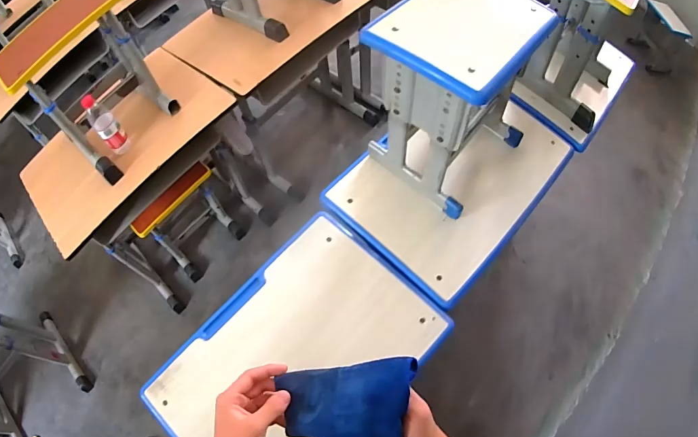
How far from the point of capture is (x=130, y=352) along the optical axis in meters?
1.496

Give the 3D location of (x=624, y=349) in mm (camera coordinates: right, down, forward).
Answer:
(1107, 475, 1326)

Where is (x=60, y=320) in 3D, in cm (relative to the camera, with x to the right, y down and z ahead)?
(-135.3, 45.6, 157.0)

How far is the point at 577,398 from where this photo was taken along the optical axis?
1.364 m

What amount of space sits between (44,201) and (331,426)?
1101mm

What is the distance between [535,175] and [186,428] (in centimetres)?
101.4

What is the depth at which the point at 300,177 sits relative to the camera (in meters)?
1.772

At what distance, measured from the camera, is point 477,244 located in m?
0.909

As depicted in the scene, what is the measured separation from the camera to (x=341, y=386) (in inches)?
16.33

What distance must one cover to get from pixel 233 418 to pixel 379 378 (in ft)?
0.555

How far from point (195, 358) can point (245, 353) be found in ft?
0.373

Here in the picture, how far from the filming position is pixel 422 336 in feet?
2.661

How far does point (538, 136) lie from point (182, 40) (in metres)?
1.142

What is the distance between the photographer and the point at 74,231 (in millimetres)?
954

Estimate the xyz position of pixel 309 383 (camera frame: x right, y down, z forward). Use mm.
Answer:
(-41, 183, 438)

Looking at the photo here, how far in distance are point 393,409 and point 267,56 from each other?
110.6 centimetres

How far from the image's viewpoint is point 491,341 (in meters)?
1.553

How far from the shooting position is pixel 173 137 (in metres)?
1.074
